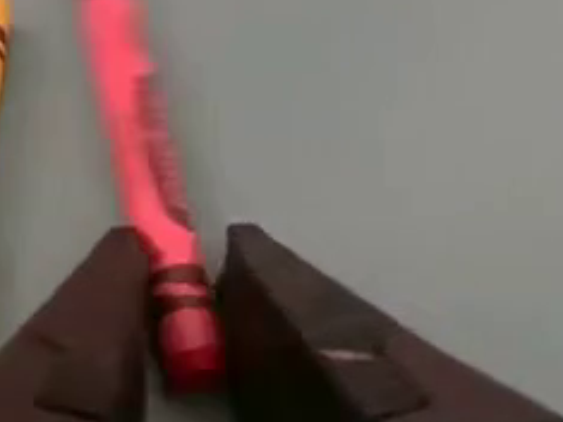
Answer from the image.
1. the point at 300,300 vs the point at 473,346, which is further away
point at 473,346
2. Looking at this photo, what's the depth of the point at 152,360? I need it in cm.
10.1
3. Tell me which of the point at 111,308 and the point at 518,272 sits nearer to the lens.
point at 111,308
